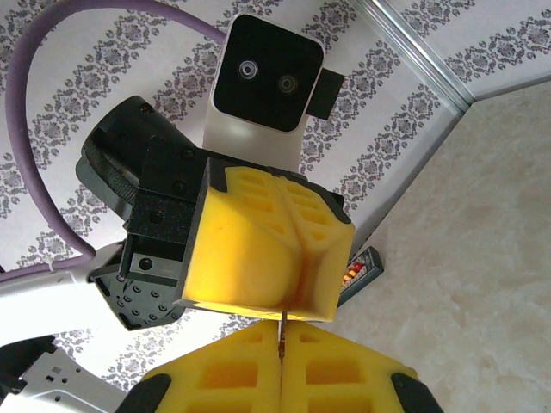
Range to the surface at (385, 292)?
around 53.6 centimeters
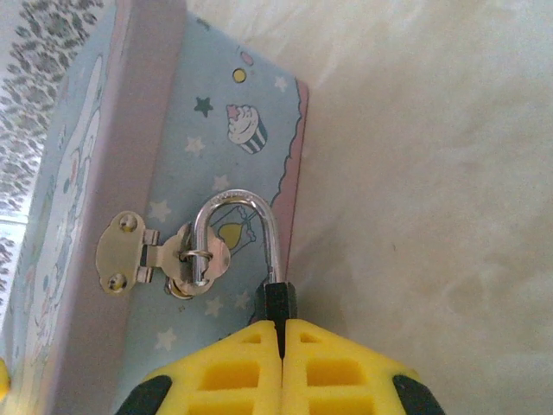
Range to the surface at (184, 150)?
around 10.4 centimeters
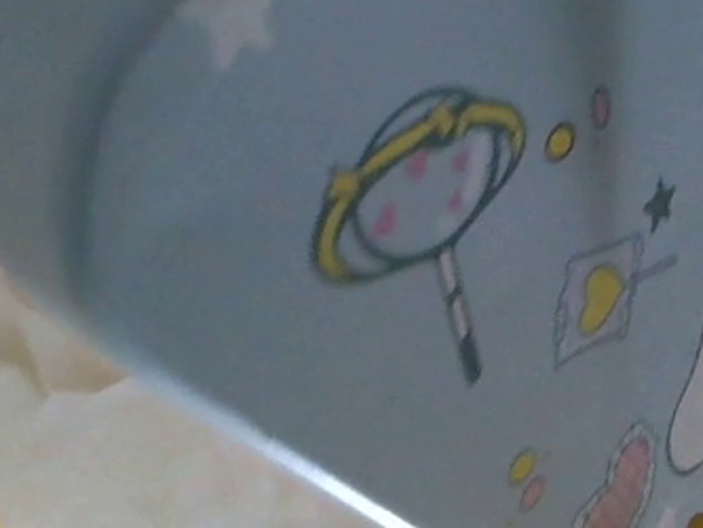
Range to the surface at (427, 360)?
around 6.6 centimeters
